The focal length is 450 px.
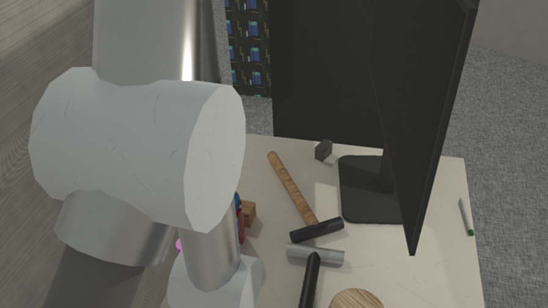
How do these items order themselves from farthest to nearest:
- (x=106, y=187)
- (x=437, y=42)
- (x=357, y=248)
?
(x=357, y=248) → (x=437, y=42) → (x=106, y=187)

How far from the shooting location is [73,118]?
0.264 m

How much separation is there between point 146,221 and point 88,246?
0.036 meters

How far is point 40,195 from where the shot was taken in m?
0.738

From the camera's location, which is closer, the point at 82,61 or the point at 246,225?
the point at 82,61

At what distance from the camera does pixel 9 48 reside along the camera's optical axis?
64.1cm

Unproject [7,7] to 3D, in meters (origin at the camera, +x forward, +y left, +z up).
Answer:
(0.628, 0.375, 0.206)

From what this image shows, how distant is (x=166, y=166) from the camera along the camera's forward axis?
24.7 centimetres

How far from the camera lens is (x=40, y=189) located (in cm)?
73.6

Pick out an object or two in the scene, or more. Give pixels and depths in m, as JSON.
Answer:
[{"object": "pen", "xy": [466, 217], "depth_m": 0.923}, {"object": "hammer", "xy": [303, 207], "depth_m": 0.941}, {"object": "block", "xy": [323, 150], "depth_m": 1.073}]

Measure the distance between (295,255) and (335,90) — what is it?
0.725 m

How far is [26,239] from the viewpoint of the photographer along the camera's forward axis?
2.362ft

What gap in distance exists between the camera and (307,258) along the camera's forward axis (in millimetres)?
851

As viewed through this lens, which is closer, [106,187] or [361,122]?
[106,187]

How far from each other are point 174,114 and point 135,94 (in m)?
0.031

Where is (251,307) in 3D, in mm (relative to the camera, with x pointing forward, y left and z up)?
(639, 33, -220)

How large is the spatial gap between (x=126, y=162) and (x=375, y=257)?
27.50 inches

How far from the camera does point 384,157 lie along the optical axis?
37.81 inches
